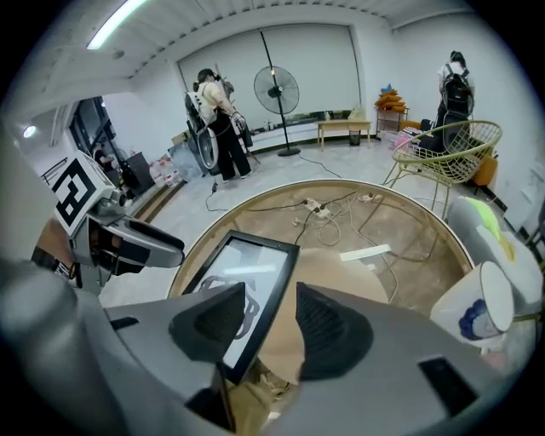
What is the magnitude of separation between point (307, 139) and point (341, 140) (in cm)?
68.4

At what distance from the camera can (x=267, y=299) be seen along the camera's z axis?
151 millimetres

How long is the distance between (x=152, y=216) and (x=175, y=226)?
2.805ft

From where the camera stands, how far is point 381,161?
125.2 centimetres

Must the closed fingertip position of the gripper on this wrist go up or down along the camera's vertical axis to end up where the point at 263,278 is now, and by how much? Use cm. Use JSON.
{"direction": "down", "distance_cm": 2.7}

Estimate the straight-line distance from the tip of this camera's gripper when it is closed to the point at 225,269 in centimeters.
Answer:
11.7

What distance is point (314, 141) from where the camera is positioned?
7.397 ft

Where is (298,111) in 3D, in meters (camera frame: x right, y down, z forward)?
(0.531, -2.165, 2.005)

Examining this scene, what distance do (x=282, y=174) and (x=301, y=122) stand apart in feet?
5.497

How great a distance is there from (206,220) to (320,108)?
2.823 m

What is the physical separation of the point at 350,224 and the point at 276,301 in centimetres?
32.9

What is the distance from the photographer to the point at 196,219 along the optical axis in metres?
1.181

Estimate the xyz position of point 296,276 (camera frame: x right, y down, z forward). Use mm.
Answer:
(87, 181, 412)

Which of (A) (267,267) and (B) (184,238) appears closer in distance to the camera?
(A) (267,267)

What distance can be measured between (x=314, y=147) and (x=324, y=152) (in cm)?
34.3

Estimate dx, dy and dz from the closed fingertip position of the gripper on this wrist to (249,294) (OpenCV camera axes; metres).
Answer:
(-0.022, 0.044, 0.055)

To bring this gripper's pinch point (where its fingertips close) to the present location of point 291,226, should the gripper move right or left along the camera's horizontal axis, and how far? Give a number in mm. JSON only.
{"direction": "right", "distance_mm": 74}

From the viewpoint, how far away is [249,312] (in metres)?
0.142

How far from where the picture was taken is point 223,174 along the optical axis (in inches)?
63.19

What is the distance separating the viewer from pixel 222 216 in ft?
1.056

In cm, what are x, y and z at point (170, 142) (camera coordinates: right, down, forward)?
(-221.7, -177.4, 214.3)

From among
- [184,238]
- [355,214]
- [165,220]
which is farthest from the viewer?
[165,220]

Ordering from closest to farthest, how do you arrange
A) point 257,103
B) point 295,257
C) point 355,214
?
point 295,257, point 355,214, point 257,103

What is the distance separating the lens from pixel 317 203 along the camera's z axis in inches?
14.67

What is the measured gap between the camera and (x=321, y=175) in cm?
124.0

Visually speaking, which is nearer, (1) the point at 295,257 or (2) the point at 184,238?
(1) the point at 295,257

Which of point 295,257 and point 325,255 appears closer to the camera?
point 295,257
